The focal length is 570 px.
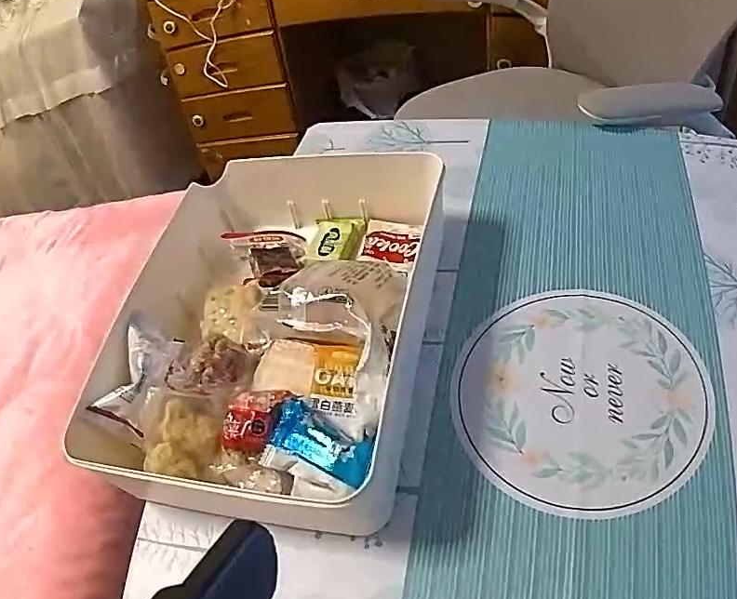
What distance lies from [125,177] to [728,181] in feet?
4.957

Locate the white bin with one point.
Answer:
(410, 328)

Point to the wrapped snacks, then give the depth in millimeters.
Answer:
(274,365), 433 millimeters

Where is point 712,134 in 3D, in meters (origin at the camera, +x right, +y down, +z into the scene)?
(0.494, -0.264, 0.722)

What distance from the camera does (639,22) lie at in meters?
0.808

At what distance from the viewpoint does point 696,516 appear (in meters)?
0.328

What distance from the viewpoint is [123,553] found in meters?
0.570

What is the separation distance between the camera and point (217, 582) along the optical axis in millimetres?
94

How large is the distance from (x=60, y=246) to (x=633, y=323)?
90.4 cm

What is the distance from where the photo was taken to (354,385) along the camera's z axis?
0.391m

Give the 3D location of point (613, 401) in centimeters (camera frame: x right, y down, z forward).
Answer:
(18.4, 7.6, 40.1)

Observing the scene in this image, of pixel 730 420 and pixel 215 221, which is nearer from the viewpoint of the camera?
pixel 730 420

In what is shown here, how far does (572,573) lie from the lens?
0.326 meters

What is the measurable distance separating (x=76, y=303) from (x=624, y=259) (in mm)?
750

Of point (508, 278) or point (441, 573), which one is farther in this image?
point (508, 278)

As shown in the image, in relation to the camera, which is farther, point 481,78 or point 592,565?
point 481,78

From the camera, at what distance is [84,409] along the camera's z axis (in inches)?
15.66

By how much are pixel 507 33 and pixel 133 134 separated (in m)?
1.005

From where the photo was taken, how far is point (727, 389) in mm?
383
